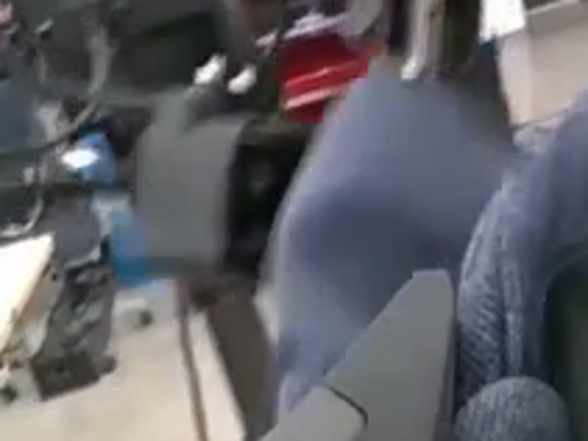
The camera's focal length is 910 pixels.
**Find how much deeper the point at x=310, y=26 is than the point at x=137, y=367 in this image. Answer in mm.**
1506 millimeters

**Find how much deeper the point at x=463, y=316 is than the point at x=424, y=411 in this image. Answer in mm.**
27 millimeters

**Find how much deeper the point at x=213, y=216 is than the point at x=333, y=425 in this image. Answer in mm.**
212 millimeters

